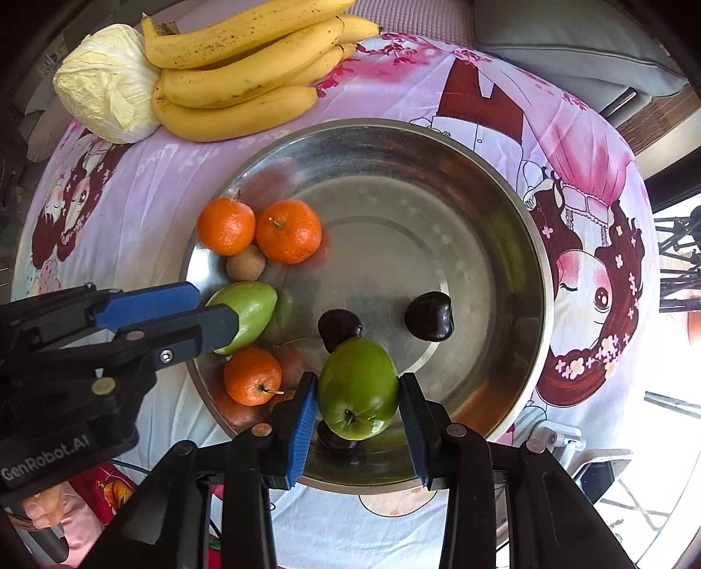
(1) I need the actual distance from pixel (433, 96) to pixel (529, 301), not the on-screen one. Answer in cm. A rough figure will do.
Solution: 19 cm
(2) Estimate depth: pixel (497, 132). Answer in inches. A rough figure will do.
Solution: 7 in
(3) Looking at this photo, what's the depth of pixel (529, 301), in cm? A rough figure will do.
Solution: 14 cm
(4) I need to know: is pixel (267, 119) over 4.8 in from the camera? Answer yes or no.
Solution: yes
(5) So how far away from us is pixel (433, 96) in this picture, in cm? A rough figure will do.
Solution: 18 cm
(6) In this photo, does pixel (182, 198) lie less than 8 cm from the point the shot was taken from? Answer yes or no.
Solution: no
